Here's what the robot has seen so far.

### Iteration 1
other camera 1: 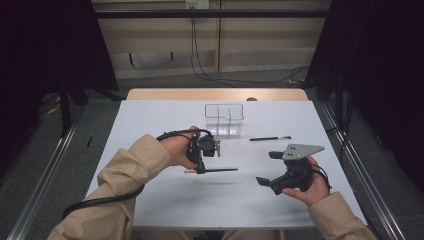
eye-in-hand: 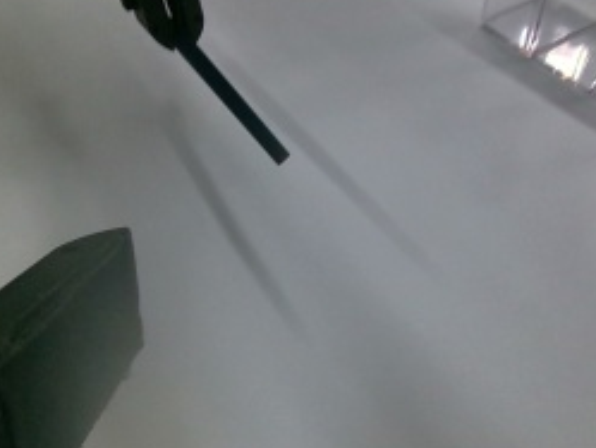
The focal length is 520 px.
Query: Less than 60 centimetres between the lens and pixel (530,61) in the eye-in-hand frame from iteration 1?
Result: Yes.
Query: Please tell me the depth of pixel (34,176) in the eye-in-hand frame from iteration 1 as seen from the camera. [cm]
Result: About 25.6 centimetres from the camera.

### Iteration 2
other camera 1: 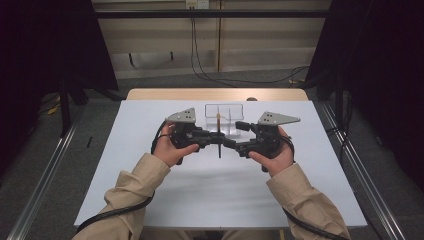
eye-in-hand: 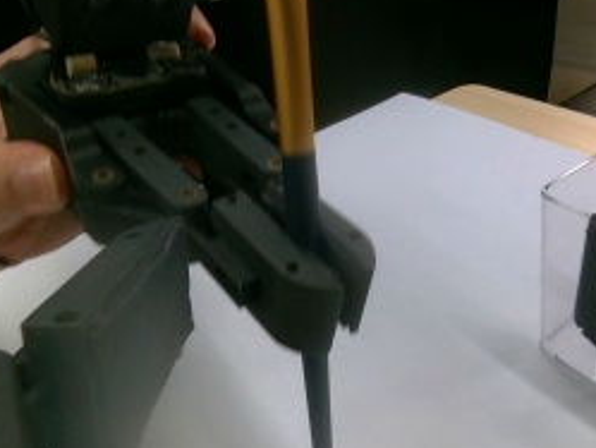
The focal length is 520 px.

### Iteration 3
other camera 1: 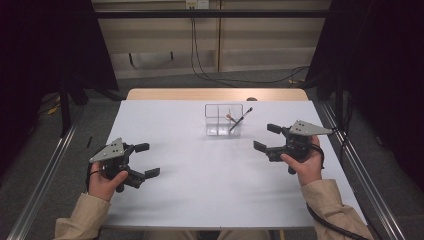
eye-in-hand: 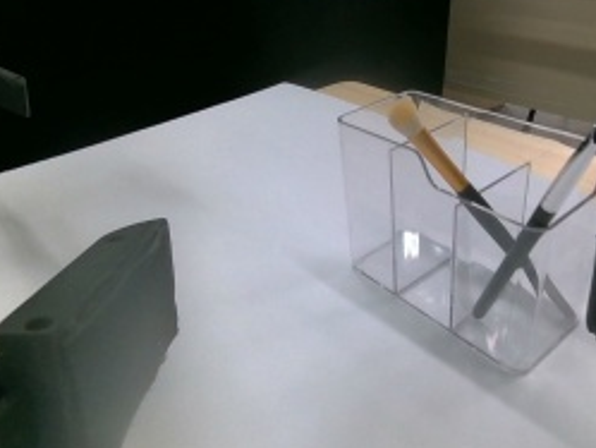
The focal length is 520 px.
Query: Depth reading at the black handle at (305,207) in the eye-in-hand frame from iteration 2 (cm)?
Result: I'd say 11.6 centimetres.
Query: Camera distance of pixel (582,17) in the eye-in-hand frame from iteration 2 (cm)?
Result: I'd say 144.6 centimetres.
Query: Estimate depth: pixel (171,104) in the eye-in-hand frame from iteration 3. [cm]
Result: The depth is 103.9 centimetres.
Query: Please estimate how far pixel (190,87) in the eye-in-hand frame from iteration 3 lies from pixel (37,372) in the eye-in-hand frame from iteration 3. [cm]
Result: ~104.4 centimetres
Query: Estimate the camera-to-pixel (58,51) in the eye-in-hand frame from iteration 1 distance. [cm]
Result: Close to 32.3 centimetres.
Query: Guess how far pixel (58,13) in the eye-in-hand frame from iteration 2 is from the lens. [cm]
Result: The depth is 15.8 centimetres.
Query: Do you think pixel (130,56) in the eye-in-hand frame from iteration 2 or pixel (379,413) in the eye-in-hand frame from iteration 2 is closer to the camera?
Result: It's pixel (130,56) in the eye-in-hand frame from iteration 2.
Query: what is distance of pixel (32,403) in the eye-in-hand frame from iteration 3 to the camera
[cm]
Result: I'd say 6.7 centimetres.
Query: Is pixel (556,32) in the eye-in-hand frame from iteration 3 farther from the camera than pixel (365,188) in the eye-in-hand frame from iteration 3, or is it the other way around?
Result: Pixel (556,32) in the eye-in-hand frame from iteration 3 is further away.
